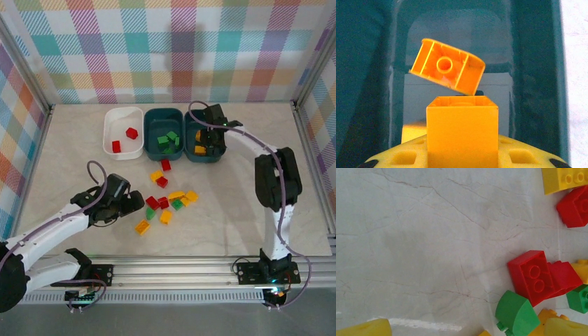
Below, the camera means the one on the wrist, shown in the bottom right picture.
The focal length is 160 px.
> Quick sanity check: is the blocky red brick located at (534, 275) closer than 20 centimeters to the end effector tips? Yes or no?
Yes.
